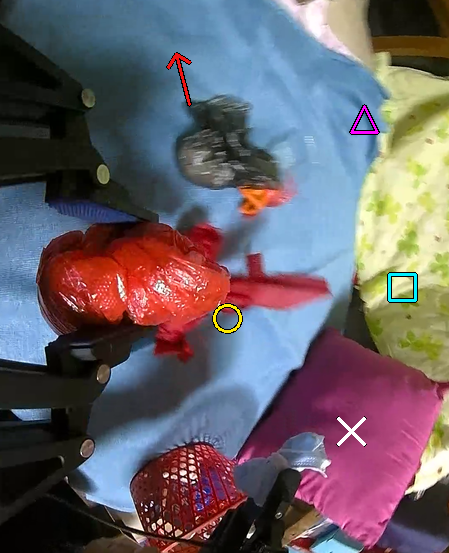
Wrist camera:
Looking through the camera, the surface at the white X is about 35.7 cm away.
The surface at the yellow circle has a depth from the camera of 30.8 cm.
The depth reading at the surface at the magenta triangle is 45.1 cm.
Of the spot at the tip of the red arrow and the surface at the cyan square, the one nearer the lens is the spot at the tip of the red arrow.
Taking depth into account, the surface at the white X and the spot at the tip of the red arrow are 59.0 cm apart.
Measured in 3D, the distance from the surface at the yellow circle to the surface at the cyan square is 78.1 cm.
